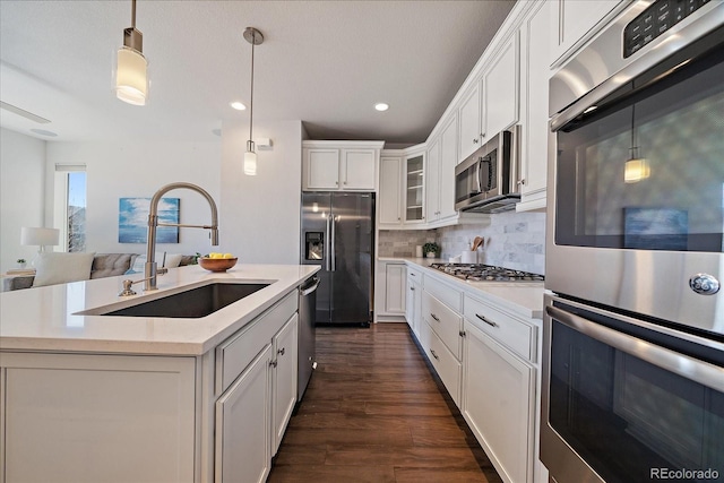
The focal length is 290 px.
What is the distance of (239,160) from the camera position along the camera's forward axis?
3582 millimetres

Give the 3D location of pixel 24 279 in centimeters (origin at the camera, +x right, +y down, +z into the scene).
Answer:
(-429, 49, 363)

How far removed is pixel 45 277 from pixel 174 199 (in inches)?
72.1

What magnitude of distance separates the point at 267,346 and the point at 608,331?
1.07m

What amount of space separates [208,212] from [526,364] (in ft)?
15.9

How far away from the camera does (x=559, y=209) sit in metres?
0.82

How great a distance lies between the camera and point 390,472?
1.37 m

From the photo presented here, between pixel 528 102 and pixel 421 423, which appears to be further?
pixel 421 423

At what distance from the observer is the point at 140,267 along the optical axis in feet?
13.0

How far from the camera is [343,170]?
378cm

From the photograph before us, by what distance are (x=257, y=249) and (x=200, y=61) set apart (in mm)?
2020

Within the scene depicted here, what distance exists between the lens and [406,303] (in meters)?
3.66

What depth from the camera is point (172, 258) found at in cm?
393

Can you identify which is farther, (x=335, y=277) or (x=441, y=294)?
(x=335, y=277)

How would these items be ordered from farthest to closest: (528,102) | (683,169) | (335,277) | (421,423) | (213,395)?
1. (335,277)
2. (421,423)
3. (528,102)
4. (213,395)
5. (683,169)

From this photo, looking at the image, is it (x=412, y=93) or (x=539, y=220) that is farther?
(x=412, y=93)

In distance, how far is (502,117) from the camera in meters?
1.64

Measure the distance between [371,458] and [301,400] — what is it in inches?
25.9

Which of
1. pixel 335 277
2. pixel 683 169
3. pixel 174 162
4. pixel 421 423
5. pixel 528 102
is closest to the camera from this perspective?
pixel 683 169

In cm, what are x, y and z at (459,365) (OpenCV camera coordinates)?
(56, 71, 163)

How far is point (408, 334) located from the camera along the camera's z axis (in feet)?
11.3

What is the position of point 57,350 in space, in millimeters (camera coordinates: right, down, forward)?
(-665, 237, 623)

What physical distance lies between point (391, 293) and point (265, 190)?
213cm
